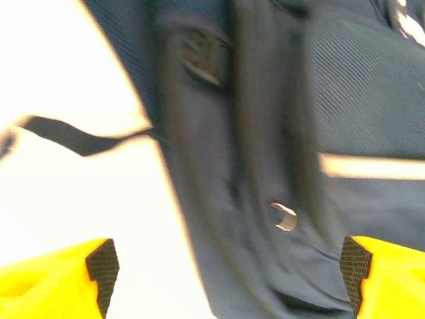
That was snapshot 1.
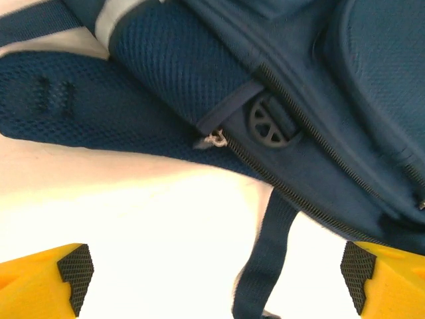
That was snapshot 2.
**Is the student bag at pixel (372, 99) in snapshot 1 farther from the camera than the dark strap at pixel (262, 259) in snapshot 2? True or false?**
True.

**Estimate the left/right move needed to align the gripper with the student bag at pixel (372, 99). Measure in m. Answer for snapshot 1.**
right 0.111

